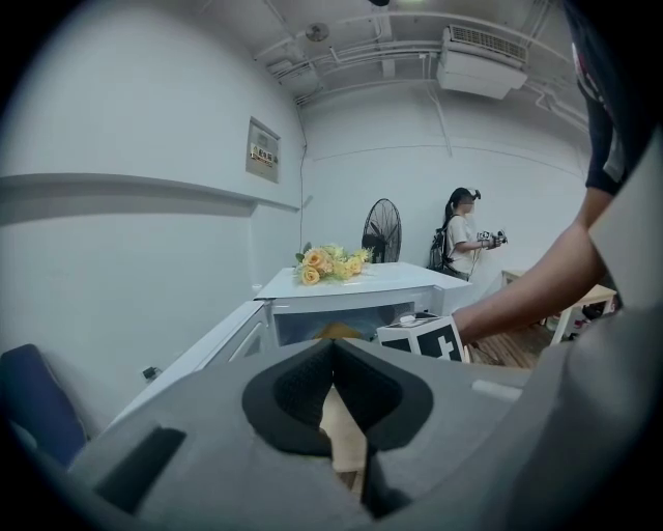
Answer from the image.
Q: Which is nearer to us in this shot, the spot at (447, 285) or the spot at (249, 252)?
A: The spot at (447, 285)
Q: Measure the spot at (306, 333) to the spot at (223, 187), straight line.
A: 109.8 centimeters
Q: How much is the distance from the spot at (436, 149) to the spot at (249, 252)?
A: 226.9 centimeters
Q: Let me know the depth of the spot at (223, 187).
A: 90.6 centimeters
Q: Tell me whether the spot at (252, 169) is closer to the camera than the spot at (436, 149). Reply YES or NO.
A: YES
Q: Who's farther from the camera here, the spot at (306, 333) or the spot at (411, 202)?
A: The spot at (411, 202)
